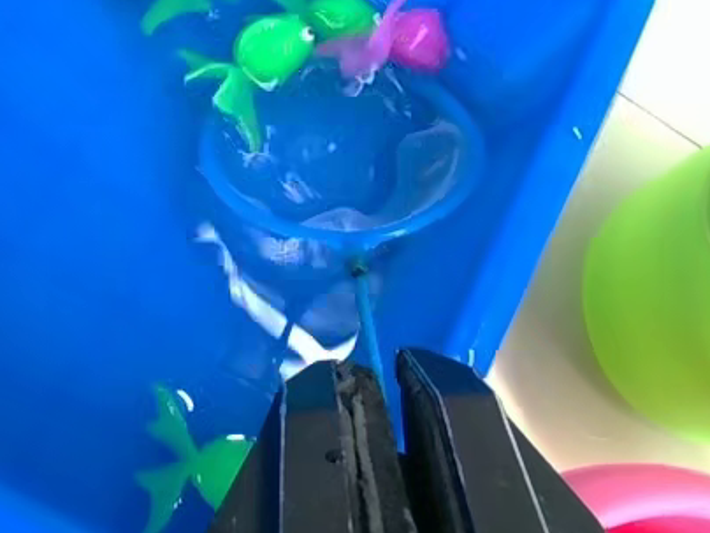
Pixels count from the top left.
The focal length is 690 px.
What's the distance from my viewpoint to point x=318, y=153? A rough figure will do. Around 20 cm.
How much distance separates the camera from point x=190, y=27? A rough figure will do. Around 21 cm.
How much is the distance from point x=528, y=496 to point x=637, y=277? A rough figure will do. Around 15 cm.
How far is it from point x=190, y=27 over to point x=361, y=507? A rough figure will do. Around 18 cm.
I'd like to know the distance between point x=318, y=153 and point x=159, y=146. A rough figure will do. Around 5 cm.
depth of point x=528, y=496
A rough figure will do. Around 6 cm.
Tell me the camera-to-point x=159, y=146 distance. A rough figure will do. Around 19 cm.
